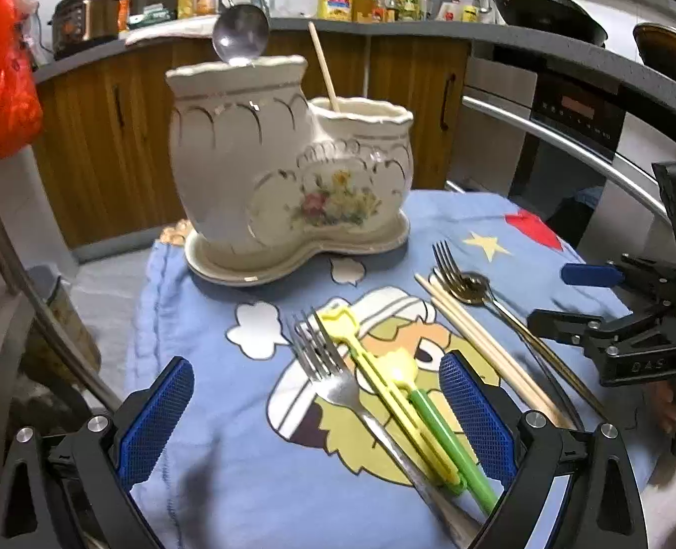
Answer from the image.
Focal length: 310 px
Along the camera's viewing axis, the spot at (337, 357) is 7.0 inches out.
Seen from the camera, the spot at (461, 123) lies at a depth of 24.3 inches.
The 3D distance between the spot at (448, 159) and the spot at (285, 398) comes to 28.4 inches.
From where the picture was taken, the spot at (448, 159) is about 27.6 inches away.
